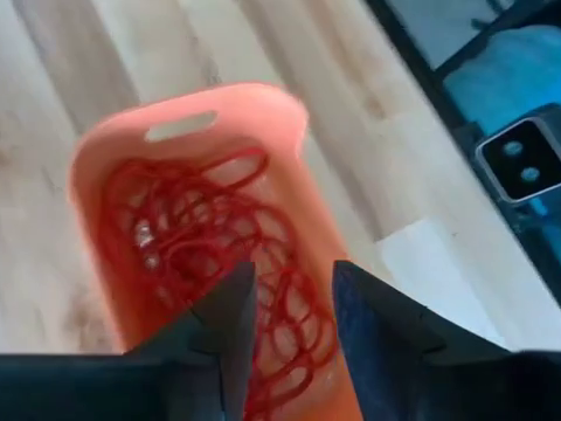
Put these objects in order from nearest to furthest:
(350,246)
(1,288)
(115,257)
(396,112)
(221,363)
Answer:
(221,363) < (115,257) < (1,288) < (350,246) < (396,112)

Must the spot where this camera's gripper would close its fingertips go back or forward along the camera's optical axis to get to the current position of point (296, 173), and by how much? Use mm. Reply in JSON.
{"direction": "forward", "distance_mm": 81}

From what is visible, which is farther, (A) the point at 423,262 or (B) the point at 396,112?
(B) the point at 396,112

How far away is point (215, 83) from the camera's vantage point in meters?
0.232

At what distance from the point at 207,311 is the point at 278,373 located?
0.127 m

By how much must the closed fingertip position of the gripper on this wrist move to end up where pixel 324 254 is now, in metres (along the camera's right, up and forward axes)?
(0.016, -0.002, 0.081)

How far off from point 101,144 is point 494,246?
9.26 inches

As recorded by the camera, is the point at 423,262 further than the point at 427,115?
No

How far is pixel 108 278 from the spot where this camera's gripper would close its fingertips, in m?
0.071

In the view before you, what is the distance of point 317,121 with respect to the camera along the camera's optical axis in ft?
0.794

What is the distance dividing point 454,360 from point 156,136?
14.8cm

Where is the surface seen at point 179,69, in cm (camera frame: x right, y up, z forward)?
(-6.2, 8.6, 22.9)

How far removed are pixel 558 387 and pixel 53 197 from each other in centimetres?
20.9

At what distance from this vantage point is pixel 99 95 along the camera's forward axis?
21.1 centimetres

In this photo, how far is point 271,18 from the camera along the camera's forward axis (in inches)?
10.22

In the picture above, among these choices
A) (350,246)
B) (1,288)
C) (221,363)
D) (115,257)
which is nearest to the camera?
(221,363)

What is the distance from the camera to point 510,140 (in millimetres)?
230

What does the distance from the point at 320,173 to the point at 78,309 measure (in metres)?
0.149

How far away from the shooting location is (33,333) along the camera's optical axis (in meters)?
0.167

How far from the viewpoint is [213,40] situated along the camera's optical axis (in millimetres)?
242

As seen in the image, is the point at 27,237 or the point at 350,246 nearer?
the point at 27,237

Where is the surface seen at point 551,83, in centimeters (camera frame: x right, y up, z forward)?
(28.0, 13.2, 40.3)

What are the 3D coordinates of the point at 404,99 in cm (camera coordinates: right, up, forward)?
(8.6, 7.6, 26.5)

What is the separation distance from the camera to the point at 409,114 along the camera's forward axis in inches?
10.34

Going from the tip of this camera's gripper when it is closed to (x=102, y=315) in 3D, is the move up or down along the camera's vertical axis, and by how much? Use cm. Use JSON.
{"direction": "down", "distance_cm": 3.0}

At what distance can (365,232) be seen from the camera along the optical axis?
0.741 ft
